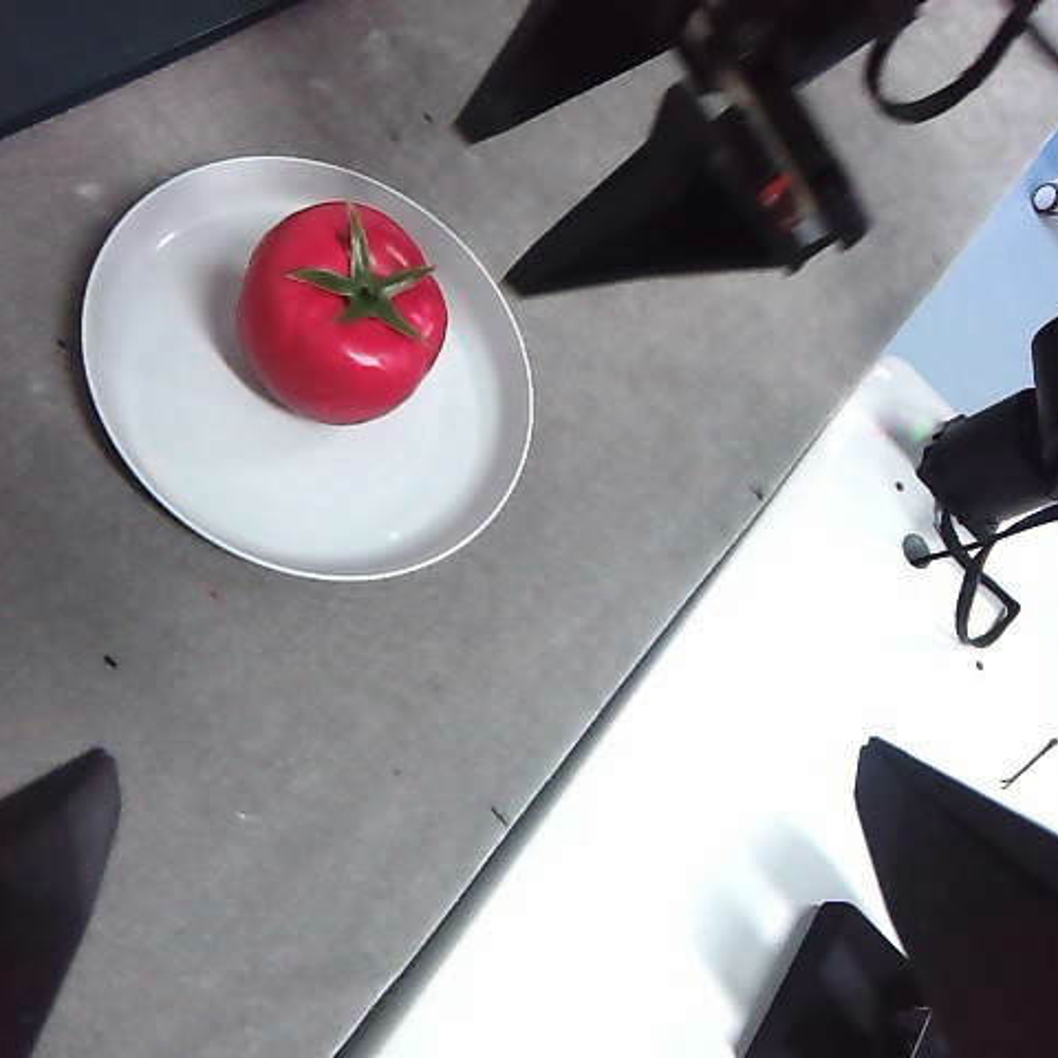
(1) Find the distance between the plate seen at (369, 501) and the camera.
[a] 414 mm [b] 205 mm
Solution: [a] 414 mm
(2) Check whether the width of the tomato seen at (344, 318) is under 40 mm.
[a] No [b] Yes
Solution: [a] No
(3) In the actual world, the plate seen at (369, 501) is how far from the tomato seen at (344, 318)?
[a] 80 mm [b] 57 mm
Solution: [a] 80 mm
